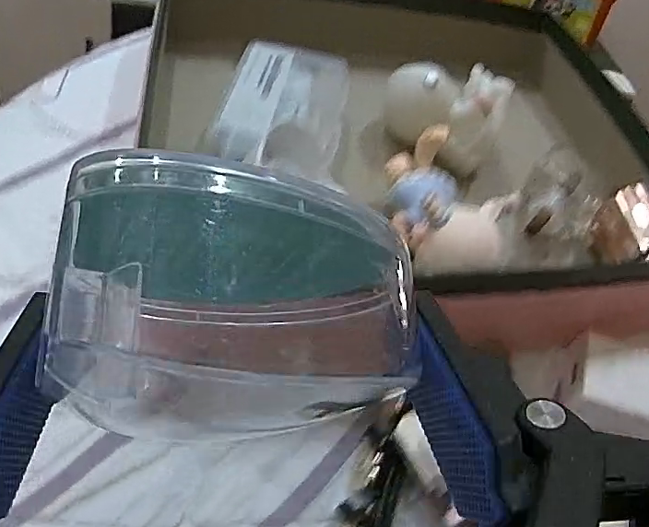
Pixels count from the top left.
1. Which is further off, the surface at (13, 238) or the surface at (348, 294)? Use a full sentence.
As for the surface at (13, 238) and the surface at (348, 294), the farther away is the surface at (13, 238).
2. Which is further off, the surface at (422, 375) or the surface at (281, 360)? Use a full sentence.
As for the surface at (422, 375) and the surface at (281, 360), the farther away is the surface at (422, 375).
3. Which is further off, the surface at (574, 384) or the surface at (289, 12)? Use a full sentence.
As for the surface at (574, 384) and the surface at (289, 12), the farther away is the surface at (289, 12).
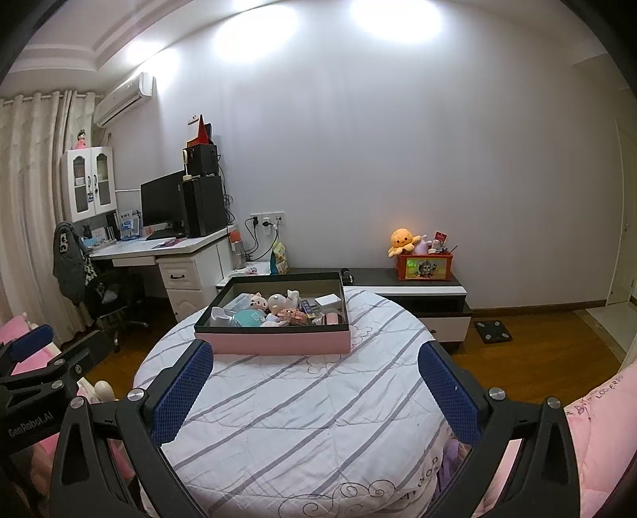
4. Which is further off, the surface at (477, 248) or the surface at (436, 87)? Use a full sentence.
As for the surface at (477, 248) and the surface at (436, 87), the farther away is the surface at (477, 248).
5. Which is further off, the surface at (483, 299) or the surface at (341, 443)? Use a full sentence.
As for the surface at (483, 299) and the surface at (341, 443), the farther away is the surface at (483, 299).
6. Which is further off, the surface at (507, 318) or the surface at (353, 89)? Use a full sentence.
As for the surface at (507, 318) and the surface at (353, 89), the farther away is the surface at (507, 318).
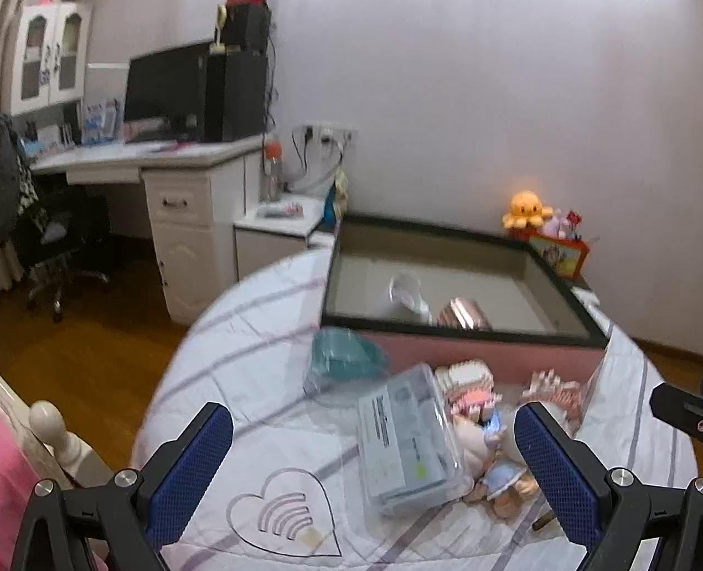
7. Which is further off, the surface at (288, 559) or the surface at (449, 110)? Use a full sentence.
As for the surface at (288, 559) and the surface at (449, 110), the farther away is the surface at (449, 110).
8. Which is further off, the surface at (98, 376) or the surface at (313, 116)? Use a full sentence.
As for the surface at (98, 376) and the surface at (313, 116), the farther away is the surface at (313, 116).
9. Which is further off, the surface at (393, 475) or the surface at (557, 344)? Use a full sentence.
As for the surface at (393, 475) and the surface at (557, 344), the farther away is the surface at (557, 344).
